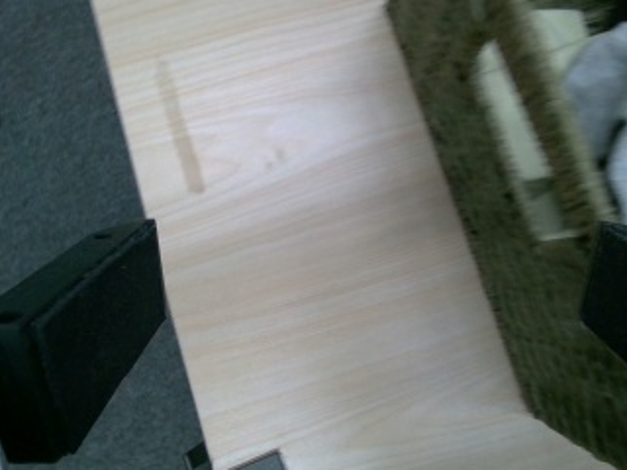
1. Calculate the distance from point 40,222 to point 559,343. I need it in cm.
Around 102.0 centimetres
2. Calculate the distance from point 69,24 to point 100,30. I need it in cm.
Around 89.2 centimetres
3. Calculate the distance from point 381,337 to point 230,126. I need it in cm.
Around 15.0 centimetres
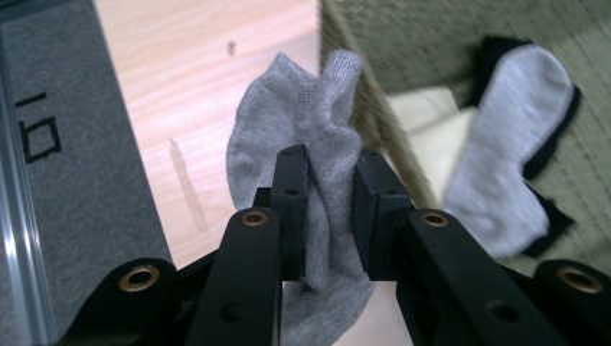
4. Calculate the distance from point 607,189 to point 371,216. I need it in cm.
Around 29.1 centimetres
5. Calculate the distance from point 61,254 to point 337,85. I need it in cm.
Around 110.0 centimetres
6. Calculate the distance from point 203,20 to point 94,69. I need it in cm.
Around 92.9 centimetres
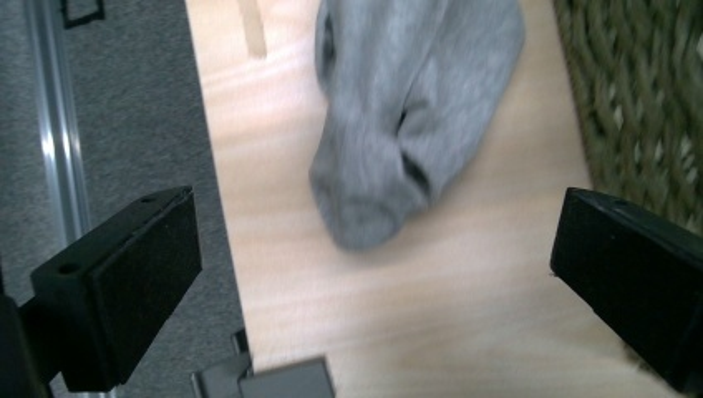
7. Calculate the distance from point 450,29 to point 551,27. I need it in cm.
Around 5.1 centimetres
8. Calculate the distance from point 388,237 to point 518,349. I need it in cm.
Around 7.8 centimetres
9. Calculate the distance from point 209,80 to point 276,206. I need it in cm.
Around 7.2 centimetres
